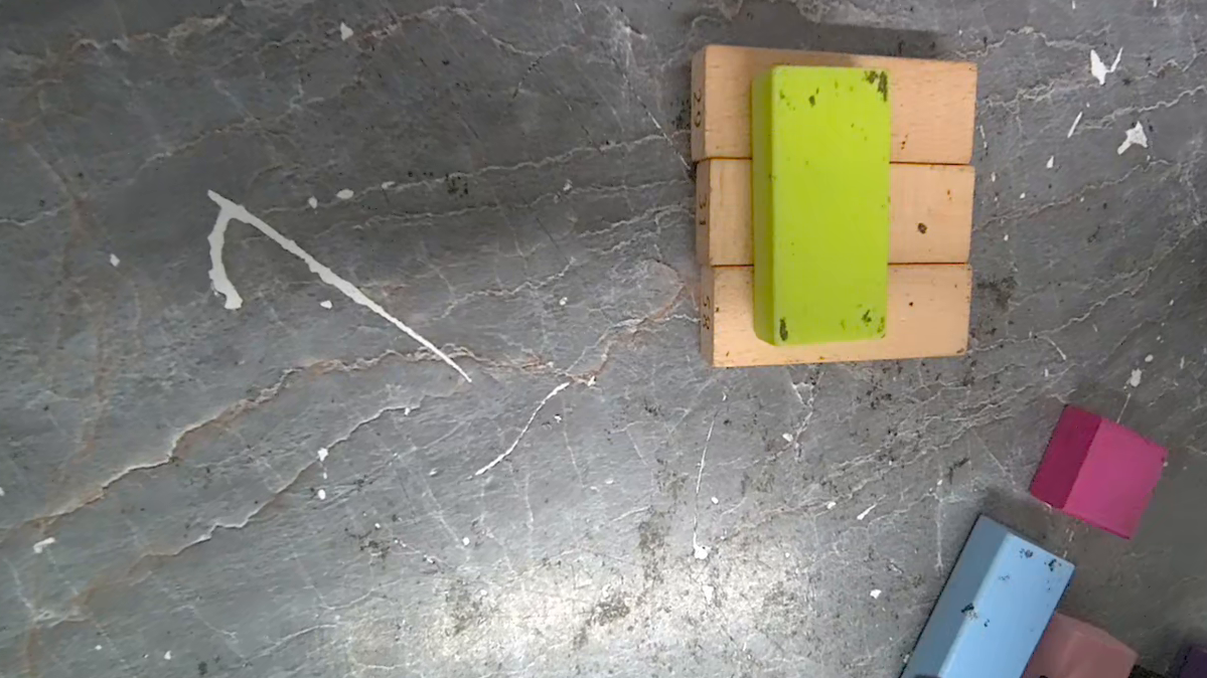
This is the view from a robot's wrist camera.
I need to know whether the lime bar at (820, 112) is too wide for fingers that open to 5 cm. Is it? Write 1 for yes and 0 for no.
0
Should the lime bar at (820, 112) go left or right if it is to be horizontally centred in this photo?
Left
